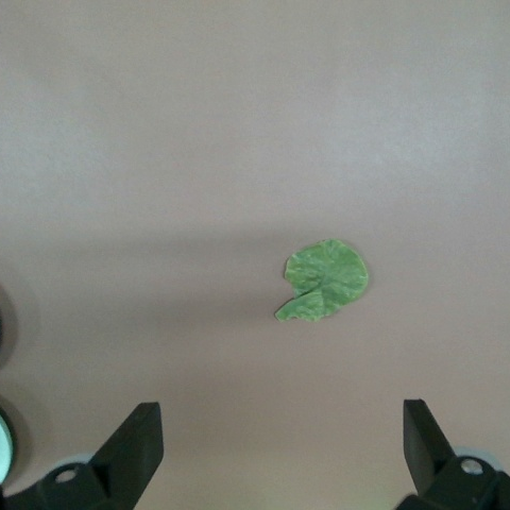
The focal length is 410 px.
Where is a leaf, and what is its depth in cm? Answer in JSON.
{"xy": [327, 276], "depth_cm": 58.8}
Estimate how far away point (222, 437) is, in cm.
64.2
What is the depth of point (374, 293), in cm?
59.2
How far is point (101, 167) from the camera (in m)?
0.57
